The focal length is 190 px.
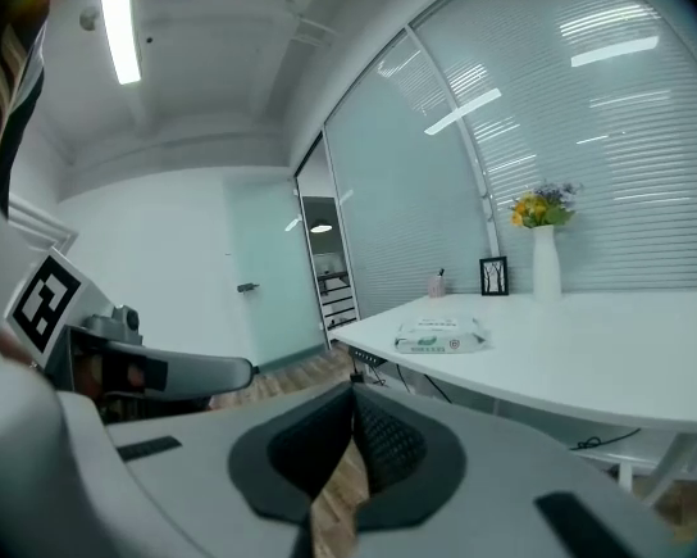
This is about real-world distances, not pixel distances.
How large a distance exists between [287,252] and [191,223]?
1144 millimetres

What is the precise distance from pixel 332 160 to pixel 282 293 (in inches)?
59.32

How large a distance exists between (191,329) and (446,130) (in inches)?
102.96

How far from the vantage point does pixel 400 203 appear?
1075 mm

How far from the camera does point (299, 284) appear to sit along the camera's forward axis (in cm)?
232.7

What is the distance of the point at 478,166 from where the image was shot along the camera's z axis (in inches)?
25.81

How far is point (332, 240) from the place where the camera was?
2.617m

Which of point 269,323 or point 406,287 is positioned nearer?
point 406,287

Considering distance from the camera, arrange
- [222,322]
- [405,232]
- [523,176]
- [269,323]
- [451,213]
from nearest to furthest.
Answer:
[523,176], [451,213], [405,232], [222,322], [269,323]

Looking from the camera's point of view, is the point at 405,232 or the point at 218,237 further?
the point at 218,237

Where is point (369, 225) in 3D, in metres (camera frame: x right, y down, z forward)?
(0.147, -0.383, 1.336)

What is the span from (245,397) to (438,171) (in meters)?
2.310

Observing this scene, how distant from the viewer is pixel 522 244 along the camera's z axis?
57.9 cm

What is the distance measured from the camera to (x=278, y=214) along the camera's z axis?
7.448 feet

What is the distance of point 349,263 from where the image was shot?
5.358 feet

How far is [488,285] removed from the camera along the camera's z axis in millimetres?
684

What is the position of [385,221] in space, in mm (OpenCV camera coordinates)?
(233, -375, 1207)

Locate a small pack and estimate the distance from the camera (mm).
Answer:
[440,336], 338 mm
